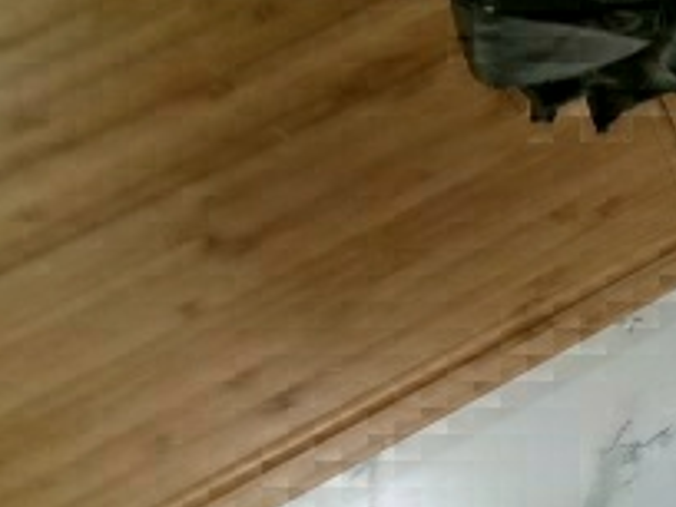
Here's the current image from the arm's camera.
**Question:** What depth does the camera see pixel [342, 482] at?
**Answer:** 42.2 centimeters.

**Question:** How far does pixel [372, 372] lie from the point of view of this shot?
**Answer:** 41.9 centimeters.

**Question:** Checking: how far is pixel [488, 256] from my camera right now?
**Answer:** 42.8 centimeters.

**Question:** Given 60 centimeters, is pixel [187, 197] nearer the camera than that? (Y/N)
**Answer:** Y.

